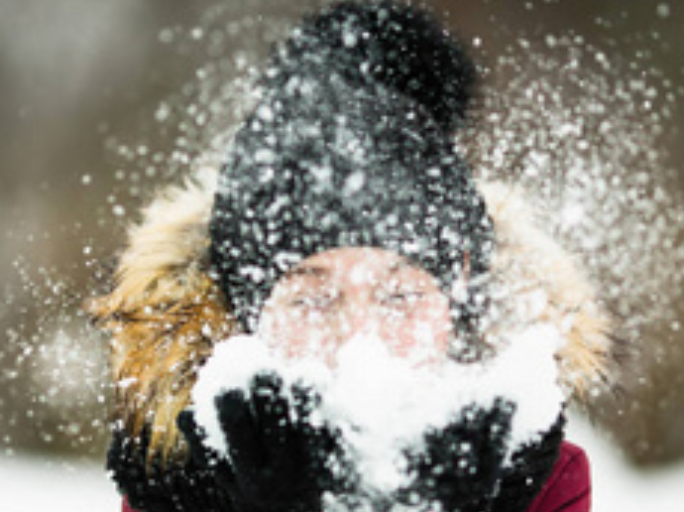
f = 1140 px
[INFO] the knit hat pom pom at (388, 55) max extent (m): 0.135
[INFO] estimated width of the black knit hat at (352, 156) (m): 0.197
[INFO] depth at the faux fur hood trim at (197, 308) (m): 0.850
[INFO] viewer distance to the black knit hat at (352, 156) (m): 0.796
